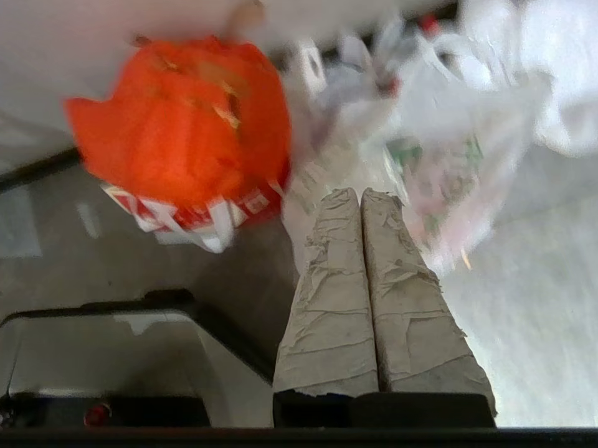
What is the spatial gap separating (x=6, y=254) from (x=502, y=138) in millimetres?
906

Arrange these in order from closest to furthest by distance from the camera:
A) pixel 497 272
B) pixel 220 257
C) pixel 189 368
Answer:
pixel 189 368
pixel 497 272
pixel 220 257

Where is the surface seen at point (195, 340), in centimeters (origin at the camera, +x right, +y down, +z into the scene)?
(-12.3, 13.8, 48.5)

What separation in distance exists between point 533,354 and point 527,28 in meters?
0.510

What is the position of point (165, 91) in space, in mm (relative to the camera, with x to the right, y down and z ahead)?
(-147, -146, 453)

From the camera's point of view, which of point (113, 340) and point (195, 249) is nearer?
point (113, 340)

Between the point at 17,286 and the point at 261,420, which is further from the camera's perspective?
the point at 17,286

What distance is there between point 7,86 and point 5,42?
9.5 centimetres

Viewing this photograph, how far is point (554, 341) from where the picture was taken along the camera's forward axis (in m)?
0.646

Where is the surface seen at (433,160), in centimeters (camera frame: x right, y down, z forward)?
(17.2, -8.1, 50.5)

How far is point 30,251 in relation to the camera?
2.681 ft

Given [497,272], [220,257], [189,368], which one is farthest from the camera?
[220,257]

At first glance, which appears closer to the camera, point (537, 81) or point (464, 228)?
point (537, 81)

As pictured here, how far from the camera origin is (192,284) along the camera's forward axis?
75.9 centimetres

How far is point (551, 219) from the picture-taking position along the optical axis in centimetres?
65.3

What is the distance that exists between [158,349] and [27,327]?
0.174 m

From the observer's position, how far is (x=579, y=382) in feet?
2.090

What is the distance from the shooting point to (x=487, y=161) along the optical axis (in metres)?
0.451

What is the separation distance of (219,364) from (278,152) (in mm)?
268

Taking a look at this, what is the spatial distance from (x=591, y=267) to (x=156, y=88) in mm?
708

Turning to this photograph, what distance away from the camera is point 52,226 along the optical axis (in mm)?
811

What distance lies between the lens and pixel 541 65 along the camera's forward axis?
53.8 centimetres

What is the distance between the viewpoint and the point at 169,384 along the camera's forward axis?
0.492m
